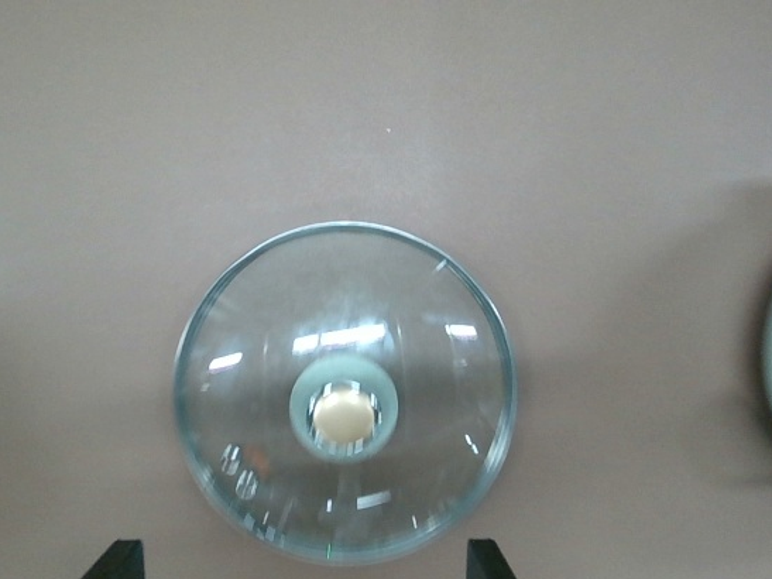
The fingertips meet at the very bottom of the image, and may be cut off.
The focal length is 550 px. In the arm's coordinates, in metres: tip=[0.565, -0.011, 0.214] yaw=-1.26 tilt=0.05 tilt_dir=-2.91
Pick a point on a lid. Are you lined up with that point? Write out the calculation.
Lid: at (345, 410)
Spot straight below the gripper: (326, 409)
Gap right in the image ~ 0.011 m
Gap up in the image ~ -0.001 m
Image right, in the arm's axes = (cos(yaw), sin(yaw)) = (cos(-1.26), sin(-1.26)) = (0.306, -0.952)
Image up, in the arm's axes = (-sin(yaw), cos(yaw)) = (0.952, 0.306)
Move = gap right * image right + gap up * image up = 0.011 * (0.306, -0.952) + (-0.001) * (0.952, 0.306) = (0.002, -0.011) m
Goal = tip + move = (0.565, -0.011) + (0.002, -0.011) = (0.567, -0.022) m
Distance to move = sqrt(0.002**2 + (-0.011)**2) = 0.011 m
Lined up (within 0.02 m)? 0.011 < 0.02, so yes
